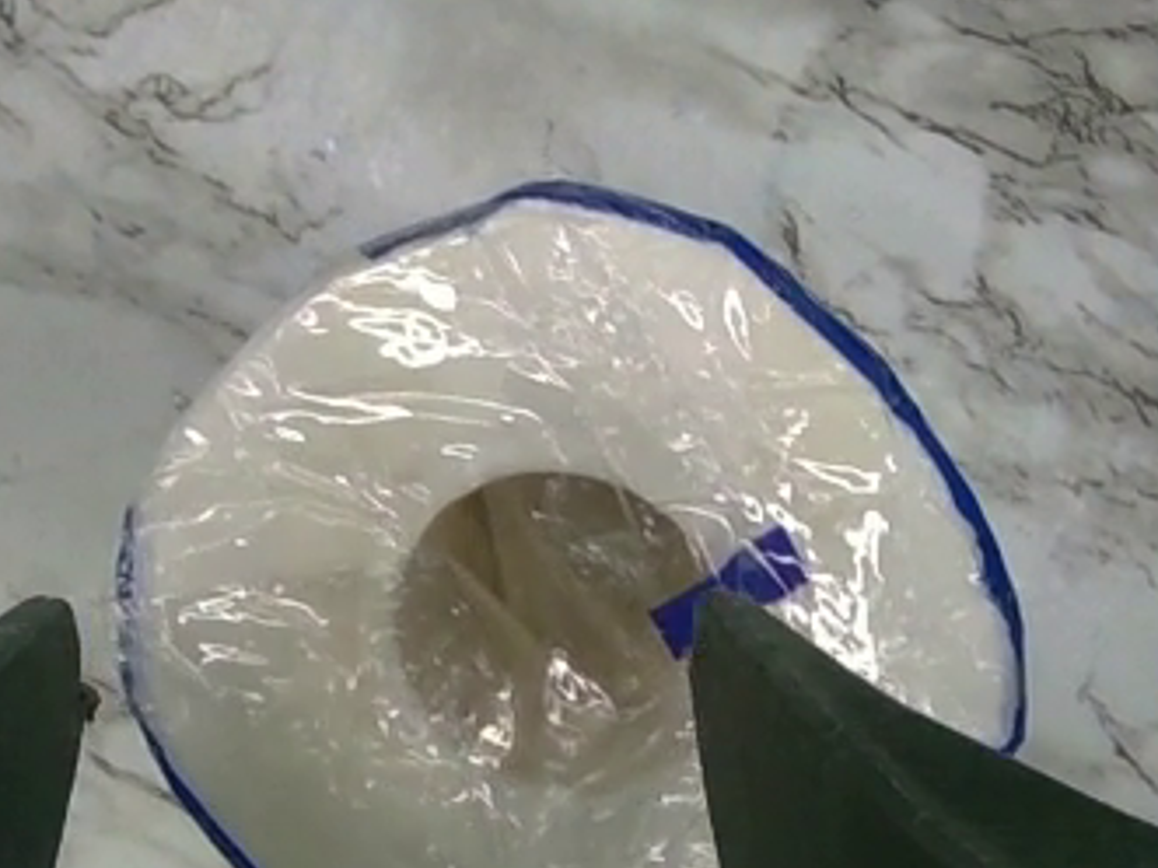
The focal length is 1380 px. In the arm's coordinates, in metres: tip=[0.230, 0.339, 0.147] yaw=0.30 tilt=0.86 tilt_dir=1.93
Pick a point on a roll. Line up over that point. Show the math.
Roll: pixel (432, 540)
Where the gripper would land: (397, 604)
Gap right in the image ~ 0.005 m
Gap up in the image ~ 0.008 m
Image right, in the arm's axes = (cos(yaw), sin(yaw)) = (cos(0.30), sin(0.30)) = (0.955, 0.296)
Image up, in the arm's axes = (-sin(yaw), cos(yaw)) = (-0.296, 0.955)
Move = gap right * image right + gap up * image up = 0.005 * (0.955, 0.296) + 0.008 * (-0.296, 0.955) = (0.002, 0.009) m
Target = tip + move = (0.230, 0.339) + (0.002, 0.009) = (0.232, 0.348) m
Length of the move = sqrt(0.002**2 + 0.009**2) = 0.009 m
Lined up to begin with (within 0.02 m)? 0.009 < 0.02, so yes
